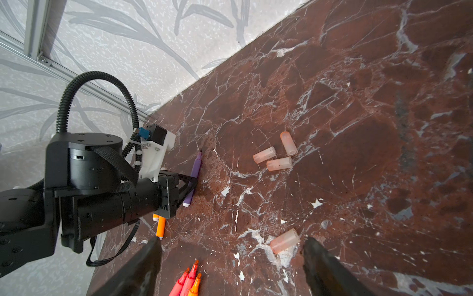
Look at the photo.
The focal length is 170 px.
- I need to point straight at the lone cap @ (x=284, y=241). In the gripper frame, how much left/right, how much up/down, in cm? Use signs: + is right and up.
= (+7.0, -10.1)
